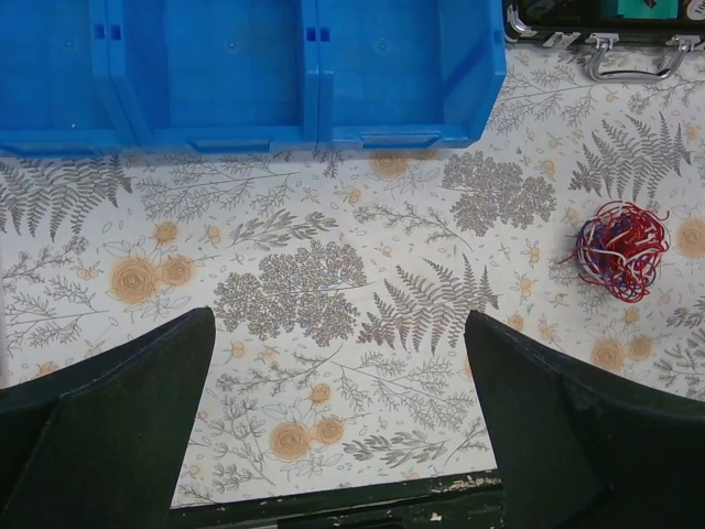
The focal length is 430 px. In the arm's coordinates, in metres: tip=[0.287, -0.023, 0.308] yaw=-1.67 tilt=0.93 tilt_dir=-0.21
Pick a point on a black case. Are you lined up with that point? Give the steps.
Black case: pixel (559, 30)
Where the gripper would land if lowered vertically: (299, 299)
Error right in the picture: about 0.255 m
Error up in the picture: about 0.275 m
Picture right, in the arm's axes = (cos(yaw), sin(yaw)) = (cos(-1.67), sin(-1.67)) = (-0.099, -0.995)
Picture up, in the arm's axes = (-sin(yaw), cos(yaw)) = (0.995, -0.099)
Move = error right * picture right + error up * picture up = 0.255 * (-0.099, -0.995) + 0.275 * (0.995, -0.099) = (0.248, -0.281) m
Goal = tip + move = (0.287, -0.023) + (0.248, -0.281) = (0.535, -0.304) m
Length of the move = sqrt(0.248^2 + (-0.281)^2) = 0.375 m
Lined up (within 0.02 m)? 0.375 >= 0.02, so no
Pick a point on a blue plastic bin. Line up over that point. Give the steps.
Blue plastic bin: pixel (412, 68)
Where the gripper would land if lowered vertically: (299, 299)
Error right in the picture: about 0.112 m
Error up in the picture: about 0.239 m
Picture right, in the arm's axes = (cos(yaw), sin(yaw)) = (cos(-1.67), sin(-1.67)) = (-0.099, -0.995)
Picture up, in the arm's axes = (-sin(yaw), cos(yaw)) = (0.995, -0.099)
Move = error right * picture right + error up * picture up = 0.112 * (-0.099, -0.995) + 0.239 * (0.995, -0.099) = (0.227, -0.135) m
Goal = tip + move = (0.287, -0.023) + (0.227, -0.135) = (0.514, -0.158) m
Length of the move = sqrt(0.227^2 + (-0.135)^2) = 0.264 m
Lined up already (within 0.02 m)? 0.264 >= 0.02, so no
